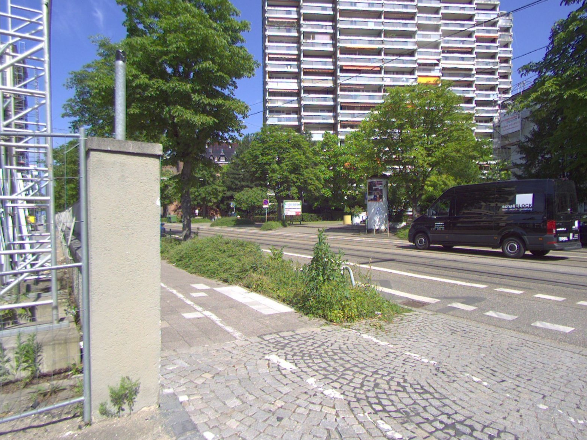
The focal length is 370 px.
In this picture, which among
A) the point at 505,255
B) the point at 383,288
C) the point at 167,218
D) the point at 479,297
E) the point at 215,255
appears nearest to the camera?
the point at 479,297

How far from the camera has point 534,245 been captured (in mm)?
11884

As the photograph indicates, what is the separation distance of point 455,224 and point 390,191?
57.7ft

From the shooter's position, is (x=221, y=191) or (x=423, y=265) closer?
(x=423, y=265)

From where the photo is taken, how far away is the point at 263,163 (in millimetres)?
38259

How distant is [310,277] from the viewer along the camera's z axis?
6.07 meters

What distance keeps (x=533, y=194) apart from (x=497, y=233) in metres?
1.69

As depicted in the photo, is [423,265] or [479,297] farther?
[423,265]

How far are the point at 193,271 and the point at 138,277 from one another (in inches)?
60.5

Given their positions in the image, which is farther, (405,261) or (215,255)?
(405,261)

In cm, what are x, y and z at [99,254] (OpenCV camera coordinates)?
(-136, 23, 255)

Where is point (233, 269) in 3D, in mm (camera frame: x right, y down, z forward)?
(-1422, 1112, 8666)

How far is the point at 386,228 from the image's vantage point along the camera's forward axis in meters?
28.9

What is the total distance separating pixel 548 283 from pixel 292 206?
49441 millimetres

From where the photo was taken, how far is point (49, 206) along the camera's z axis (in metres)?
3.66

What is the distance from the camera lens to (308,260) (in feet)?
20.3

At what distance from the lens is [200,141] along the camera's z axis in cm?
1383

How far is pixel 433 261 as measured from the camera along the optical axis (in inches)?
439

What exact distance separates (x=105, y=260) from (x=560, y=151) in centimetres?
2135

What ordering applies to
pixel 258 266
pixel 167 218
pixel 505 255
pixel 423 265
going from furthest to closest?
pixel 167 218, pixel 505 255, pixel 423 265, pixel 258 266

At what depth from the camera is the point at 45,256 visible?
3.62m

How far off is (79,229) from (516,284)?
8.53m

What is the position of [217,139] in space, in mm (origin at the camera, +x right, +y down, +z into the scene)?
(-2907, -2947, 13981)
